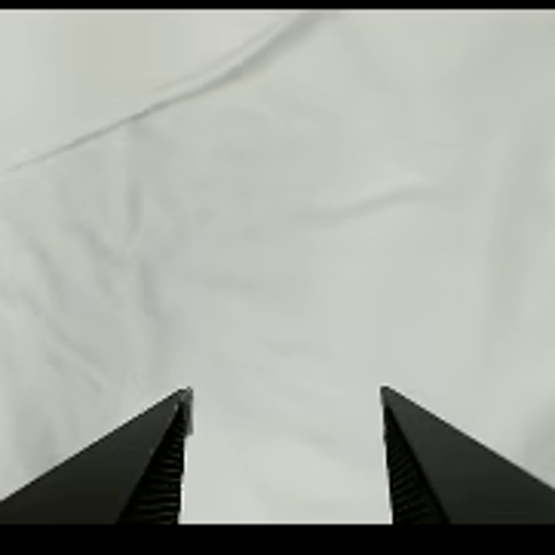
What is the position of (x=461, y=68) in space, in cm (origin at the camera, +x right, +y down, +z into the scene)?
(8.1, -9.2, 31.9)

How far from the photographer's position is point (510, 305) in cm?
32.3

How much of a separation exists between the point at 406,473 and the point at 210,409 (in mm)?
254

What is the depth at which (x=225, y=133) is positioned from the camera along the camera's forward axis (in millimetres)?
369

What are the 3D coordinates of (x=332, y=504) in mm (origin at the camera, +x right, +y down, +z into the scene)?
(29, 121, 373)

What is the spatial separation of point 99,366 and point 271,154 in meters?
0.173

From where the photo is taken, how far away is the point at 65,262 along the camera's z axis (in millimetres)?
422

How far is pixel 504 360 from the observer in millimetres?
328

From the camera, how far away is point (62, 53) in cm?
40.1

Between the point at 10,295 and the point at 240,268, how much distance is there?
0.534 feet

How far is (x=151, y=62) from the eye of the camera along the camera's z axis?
37.7 cm

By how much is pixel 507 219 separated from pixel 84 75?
24.1cm

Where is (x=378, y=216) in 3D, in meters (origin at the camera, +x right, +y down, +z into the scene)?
(0.049, -0.029, 0.342)

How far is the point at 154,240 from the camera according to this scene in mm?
395

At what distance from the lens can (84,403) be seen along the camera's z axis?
0.437m

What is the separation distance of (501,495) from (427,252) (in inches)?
9.00

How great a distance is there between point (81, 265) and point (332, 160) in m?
0.168

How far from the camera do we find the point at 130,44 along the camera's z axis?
0.382 metres
